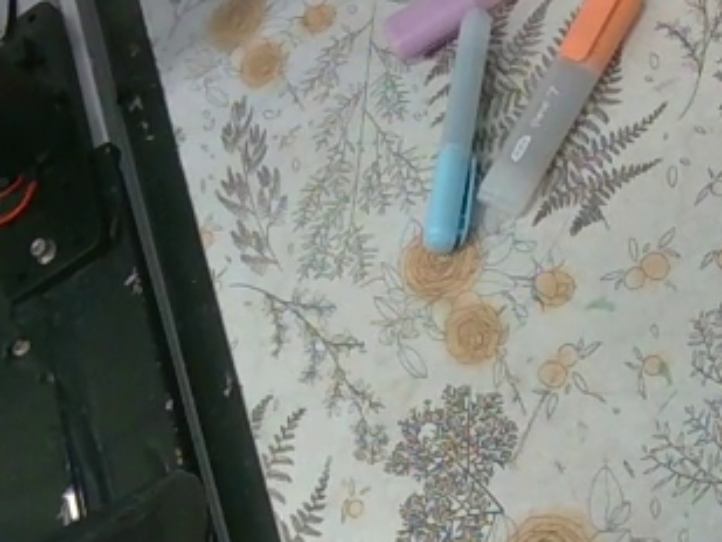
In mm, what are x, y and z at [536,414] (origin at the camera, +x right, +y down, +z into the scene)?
(72, 59, 406)

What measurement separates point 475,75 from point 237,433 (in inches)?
7.86

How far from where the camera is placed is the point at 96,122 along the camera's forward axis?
610mm

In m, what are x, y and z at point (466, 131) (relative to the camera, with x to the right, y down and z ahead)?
(0.049, -0.062, 0.461)

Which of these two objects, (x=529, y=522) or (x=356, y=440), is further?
(x=356, y=440)

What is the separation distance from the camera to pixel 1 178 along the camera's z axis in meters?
0.609

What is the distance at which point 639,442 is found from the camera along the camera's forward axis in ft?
1.242

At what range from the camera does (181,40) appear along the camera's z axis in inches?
23.97

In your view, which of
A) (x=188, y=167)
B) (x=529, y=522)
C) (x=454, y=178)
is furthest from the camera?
(x=188, y=167)

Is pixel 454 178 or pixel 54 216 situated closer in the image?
pixel 454 178

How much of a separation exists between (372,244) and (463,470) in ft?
0.405

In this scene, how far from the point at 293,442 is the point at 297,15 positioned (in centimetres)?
24.2

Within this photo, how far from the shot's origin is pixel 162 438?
49.5cm

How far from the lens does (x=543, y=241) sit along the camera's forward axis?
43.7 centimetres

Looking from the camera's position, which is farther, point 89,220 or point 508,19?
point 89,220

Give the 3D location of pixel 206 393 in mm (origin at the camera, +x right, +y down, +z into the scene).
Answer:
(-73, 60, 501)

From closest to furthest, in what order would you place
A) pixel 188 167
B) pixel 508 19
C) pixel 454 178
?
pixel 454 178 < pixel 508 19 < pixel 188 167

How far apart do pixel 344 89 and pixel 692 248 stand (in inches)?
8.24

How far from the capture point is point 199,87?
586 millimetres

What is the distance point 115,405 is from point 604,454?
253mm

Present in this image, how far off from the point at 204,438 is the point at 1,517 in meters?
0.118

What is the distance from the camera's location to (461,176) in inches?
17.82

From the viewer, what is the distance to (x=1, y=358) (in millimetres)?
569
